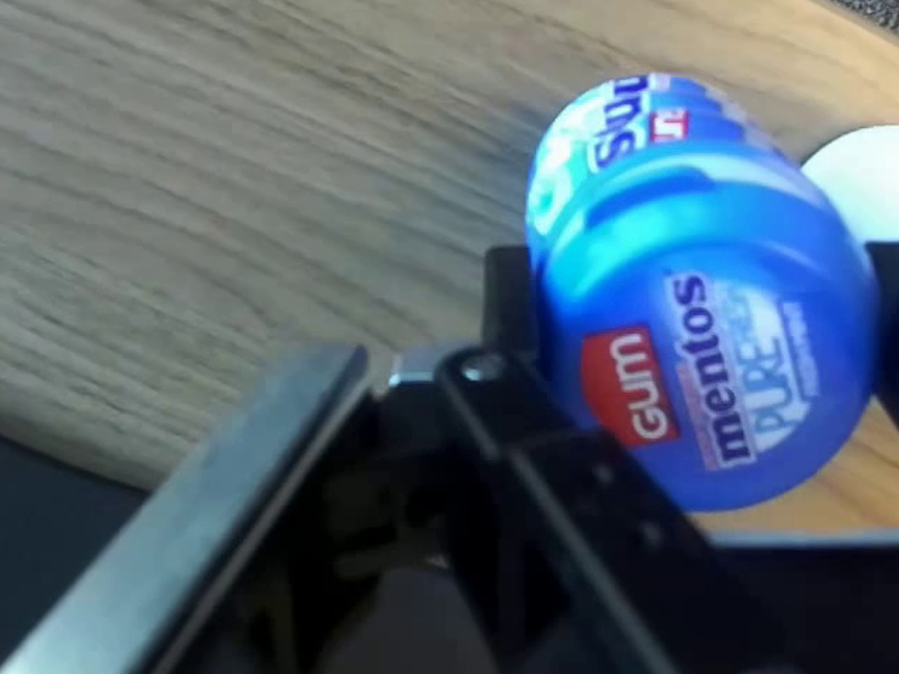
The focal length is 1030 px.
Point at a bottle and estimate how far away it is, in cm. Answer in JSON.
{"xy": [697, 255], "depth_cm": 14.2}
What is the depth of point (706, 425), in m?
0.148
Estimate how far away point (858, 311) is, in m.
0.147
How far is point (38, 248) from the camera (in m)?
0.265
